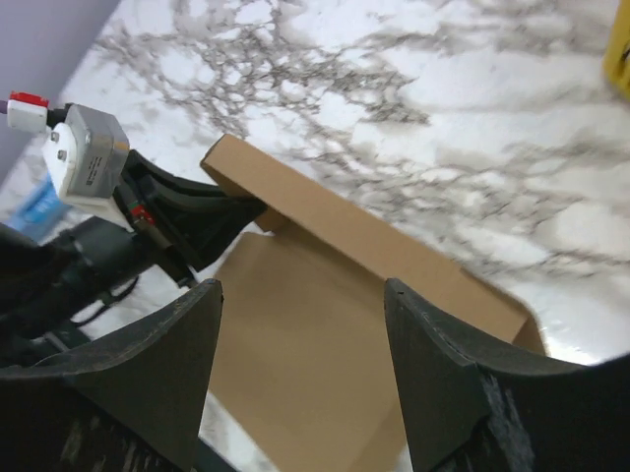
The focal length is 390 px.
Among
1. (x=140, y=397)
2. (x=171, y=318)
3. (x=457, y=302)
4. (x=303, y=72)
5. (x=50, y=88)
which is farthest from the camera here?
(x=50, y=88)

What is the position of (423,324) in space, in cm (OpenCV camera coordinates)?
(2.6, 2.2, 9.6)

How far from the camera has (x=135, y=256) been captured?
280mm

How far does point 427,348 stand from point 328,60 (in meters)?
0.422

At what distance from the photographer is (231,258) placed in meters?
0.410

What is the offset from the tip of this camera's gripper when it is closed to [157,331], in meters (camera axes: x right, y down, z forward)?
(-0.033, 0.003, -0.055)

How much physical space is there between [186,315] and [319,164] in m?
0.318

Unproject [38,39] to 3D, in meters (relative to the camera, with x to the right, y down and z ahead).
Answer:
(-0.419, -0.298, 0.574)

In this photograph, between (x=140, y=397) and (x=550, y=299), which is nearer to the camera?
(x=140, y=397)

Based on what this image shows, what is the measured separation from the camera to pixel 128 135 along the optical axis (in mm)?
518

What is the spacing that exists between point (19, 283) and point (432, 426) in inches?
9.83

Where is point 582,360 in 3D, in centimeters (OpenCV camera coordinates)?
(20.0, 9.3, 28.9)

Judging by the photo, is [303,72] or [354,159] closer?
[354,159]

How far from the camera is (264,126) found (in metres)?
0.447

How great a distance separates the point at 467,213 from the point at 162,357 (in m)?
0.310

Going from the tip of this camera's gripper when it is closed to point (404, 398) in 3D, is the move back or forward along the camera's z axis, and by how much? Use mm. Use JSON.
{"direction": "back", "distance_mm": 32}

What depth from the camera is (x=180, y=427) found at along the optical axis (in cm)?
10.3

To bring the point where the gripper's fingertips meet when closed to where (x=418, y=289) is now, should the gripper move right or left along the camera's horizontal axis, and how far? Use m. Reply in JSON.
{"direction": "right", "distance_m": 0.059}

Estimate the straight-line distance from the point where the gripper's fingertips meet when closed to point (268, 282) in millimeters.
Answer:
245

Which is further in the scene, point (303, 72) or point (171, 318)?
point (303, 72)

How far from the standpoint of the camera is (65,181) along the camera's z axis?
0.212 m

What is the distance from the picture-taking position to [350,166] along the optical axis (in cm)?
39.7

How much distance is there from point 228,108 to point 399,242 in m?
0.337

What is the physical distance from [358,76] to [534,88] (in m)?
0.175

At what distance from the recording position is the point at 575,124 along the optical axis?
1.104 ft

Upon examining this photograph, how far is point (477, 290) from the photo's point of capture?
18.7 cm

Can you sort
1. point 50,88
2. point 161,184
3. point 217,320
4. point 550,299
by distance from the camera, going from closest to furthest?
1. point 217,320
2. point 161,184
3. point 550,299
4. point 50,88
